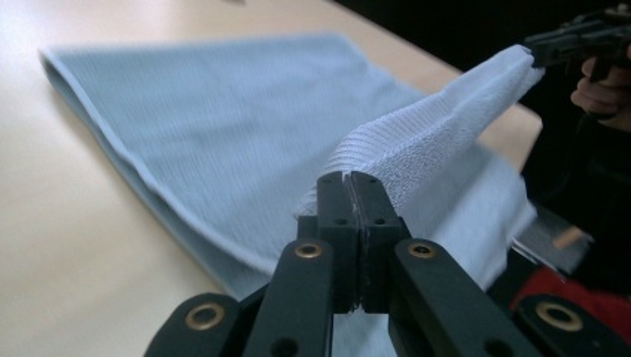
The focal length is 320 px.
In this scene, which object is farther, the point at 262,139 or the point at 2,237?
the point at 262,139

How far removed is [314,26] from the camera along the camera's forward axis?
1.781 ft

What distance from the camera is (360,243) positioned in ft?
0.267

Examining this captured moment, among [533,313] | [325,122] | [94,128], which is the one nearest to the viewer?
[533,313]

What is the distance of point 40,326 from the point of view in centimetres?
14.8

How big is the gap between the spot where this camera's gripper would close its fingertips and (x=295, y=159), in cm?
17.0

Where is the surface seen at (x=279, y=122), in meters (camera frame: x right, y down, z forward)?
(-0.035, -0.054, 0.312)

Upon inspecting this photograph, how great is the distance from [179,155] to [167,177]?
0.082ft

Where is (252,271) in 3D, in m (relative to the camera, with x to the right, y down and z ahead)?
(-0.039, 0.057, 0.200)

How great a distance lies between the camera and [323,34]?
49.9 centimetres

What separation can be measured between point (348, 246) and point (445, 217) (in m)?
0.234

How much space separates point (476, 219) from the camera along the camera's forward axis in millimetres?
296

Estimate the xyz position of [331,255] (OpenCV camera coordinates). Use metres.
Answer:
(0.003, 0.016, 0.069)

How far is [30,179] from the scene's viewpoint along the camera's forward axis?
0.196 m

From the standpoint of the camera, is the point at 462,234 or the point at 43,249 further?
the point at 462,234

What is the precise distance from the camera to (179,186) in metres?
0.225

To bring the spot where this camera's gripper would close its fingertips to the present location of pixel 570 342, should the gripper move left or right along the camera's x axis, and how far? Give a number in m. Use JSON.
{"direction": "right", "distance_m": 0.030}

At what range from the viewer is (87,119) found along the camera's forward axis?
0.243 m

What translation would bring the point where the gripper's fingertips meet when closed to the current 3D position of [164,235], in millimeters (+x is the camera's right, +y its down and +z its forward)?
(-103, 28, 84)

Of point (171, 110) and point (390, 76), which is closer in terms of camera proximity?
point (171, 110)

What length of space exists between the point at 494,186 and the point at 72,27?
1.520 feet

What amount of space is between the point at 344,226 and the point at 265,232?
150 millimetres

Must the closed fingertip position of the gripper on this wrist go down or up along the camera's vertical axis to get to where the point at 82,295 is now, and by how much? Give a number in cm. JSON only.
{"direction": "down", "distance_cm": 5.1}

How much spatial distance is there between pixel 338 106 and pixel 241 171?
0.539ft

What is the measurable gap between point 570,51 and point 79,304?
0.431 metres

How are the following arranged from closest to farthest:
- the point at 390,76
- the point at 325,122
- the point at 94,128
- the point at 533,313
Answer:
the point at 533,313
the point at 94,128
the point at 325,122
the point at 390,76

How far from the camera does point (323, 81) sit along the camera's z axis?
1.316 feet
